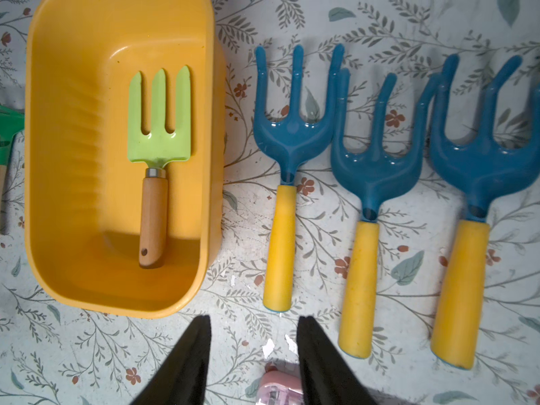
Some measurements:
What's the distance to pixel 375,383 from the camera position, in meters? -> 0.212 m.
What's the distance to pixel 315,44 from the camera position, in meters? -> 0.212 m.
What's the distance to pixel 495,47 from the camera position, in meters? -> 0.192 m.
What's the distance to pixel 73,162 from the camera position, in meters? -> 0.215 m.
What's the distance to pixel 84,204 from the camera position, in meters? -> 0.227 m.
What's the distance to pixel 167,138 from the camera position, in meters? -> 0.225 m.
